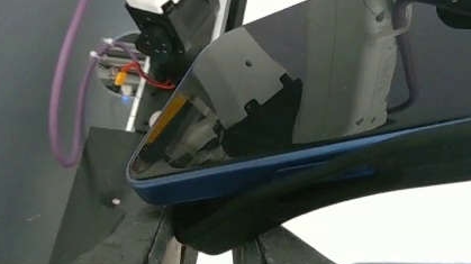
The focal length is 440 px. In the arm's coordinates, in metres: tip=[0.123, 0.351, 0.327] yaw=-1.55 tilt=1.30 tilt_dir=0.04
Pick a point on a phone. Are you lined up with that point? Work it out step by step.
Phone: at (443, 41)
Going straight down, the gripper lands at: (209, 196)
Error right in the picture ≈ 0.054 m
Error up in the picture ≈ 0.011 m
Picture right, in the arm's axes = (cos(yaw), sin(yaw)) = (cos(-1.55), sin(-1.55)) = (0.021, -1.000)
Picture up, in the arm's axes = (-sin(yaw), cos(yaw)) = (1.000, 0.021)
Move = error right × picture right + error up × picture up = 0.054 × (0.021, -1.000) + 0.011 × (1.000, 0.021) = (0.012, -0.054) m
Target = tip + move = (0.123, 0.351) + (0.012, -0.054) = (0.135, 0.297) m
Length of the move = √(0.012² + (-0.054)²) = 0.055 m
Lined up (within 0.02 m)? 0.055 ≥ 0.02, so no
